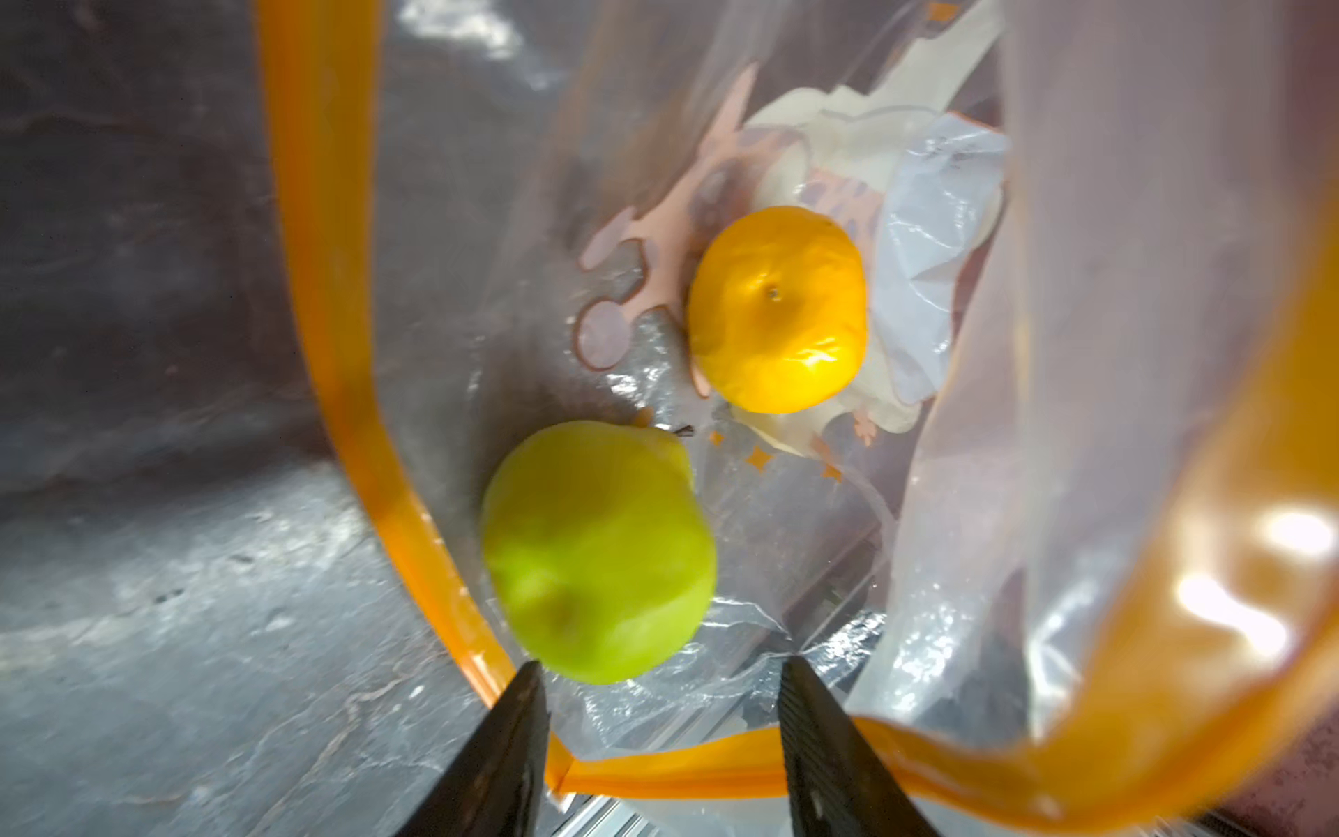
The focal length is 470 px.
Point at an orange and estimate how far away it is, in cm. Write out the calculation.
Position in the image: (779, 307)
Edge pixels: (686, 312), (867, 309)
Apparent size = √((867 − 686)² + (312 − 309)²) = 181 px
Physical size ≈ 7.0 cm
Distance from the camera = focal length × physical size / apparent size = 470 × 7.0 / 181 = 18.2 cm
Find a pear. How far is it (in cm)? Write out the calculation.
Position in the image: (598, 550)
Edge pixels: (491, 582), (704, 518)
Apparent size = √((704 − 491)² + (582 − 518)²) = 222 px
Physical size ≈ 6.5 cm
Distance from the camera = focal length × physical size / apparent size = 470 × 6.5 / 222 = 13.8 cm
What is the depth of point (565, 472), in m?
0.135
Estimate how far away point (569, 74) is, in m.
0.144
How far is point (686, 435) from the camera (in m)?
0.225
